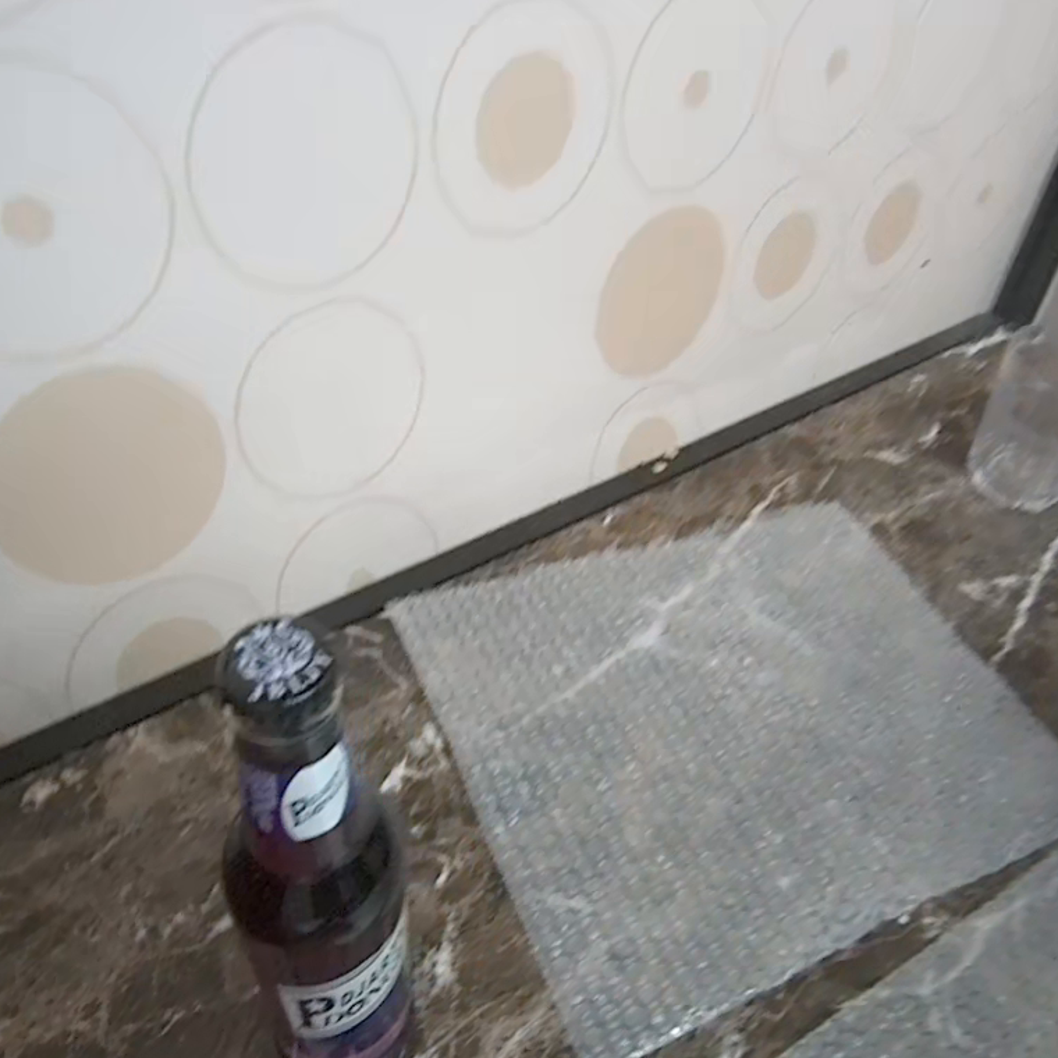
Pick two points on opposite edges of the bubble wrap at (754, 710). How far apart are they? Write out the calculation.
Actual span ≈ 24.3 cm
Edge pixels: (682, 540), (852, 941)
Span in the image = √((852 − 682)² + (941 − 540)²) = 436 px
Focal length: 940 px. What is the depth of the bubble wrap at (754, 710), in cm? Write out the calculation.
Depth = focal length × actual span ÷ span in the image = 940 × 24.3 ÷ 436 = 52.4 cm
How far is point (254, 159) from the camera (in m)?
0.38
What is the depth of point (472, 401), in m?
0.54
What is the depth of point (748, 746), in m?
0.48
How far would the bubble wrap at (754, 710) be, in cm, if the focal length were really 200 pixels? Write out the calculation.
Depth = focal length × actual span ÷ span in the image = 200 × 24.3 ÷ 436 = 11.1 cm
